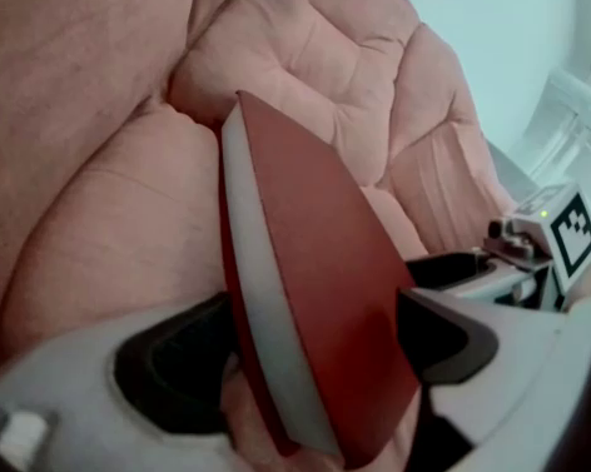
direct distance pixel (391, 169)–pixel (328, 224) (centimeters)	28.1
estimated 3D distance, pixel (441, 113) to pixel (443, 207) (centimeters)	21.2
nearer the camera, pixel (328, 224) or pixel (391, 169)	pixel (328, 224)
